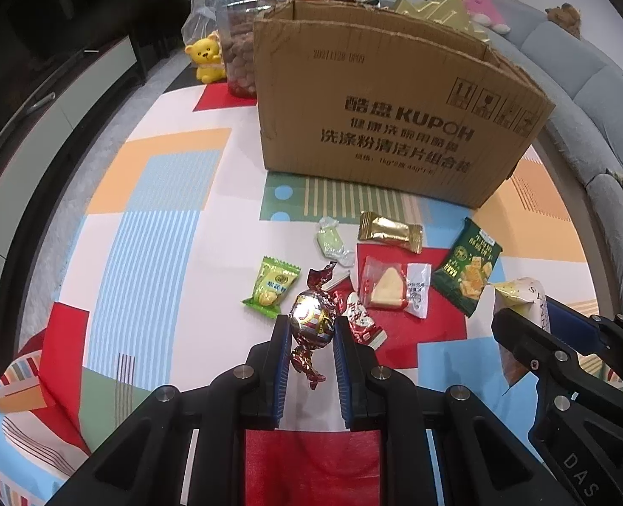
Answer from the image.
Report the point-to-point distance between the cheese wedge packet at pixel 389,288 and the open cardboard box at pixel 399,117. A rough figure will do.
about 131 mm
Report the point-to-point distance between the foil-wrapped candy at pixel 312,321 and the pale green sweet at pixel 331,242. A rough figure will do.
about 108 mm
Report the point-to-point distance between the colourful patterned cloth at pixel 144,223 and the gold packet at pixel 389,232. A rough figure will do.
about 237 mm
